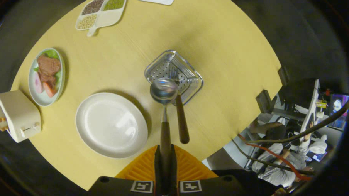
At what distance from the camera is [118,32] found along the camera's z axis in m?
0.290

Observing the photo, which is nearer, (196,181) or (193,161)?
(196,181)

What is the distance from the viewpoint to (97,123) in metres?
0.296

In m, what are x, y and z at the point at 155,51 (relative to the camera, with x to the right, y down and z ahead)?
(-0.048, -0.141, 0.312)

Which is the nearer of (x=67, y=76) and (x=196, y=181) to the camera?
(x=196, y=181)

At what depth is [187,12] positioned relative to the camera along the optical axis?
313mm

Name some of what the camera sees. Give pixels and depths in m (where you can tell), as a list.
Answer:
- fork [181, 114]
- cream toaster [18, 116]
- white plate [111, 124]: 0.304 m
- wire cutlery holder [163, 68]
- spoon [163, 108]
- table [219, 38]: 0.332 m

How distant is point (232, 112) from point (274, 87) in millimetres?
239

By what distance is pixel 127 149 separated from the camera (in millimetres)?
314

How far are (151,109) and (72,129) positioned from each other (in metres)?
0.276

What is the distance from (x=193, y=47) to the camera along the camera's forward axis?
1.064 ft

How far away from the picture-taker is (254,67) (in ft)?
1.175

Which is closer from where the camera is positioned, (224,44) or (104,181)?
(104,181)

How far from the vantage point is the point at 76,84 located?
11.14 inches

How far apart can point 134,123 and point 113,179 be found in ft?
0.855

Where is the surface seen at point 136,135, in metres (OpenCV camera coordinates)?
(-0.101, 0.115, 0.315)

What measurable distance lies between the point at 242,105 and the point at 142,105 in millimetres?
304

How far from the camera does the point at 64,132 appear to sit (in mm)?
285
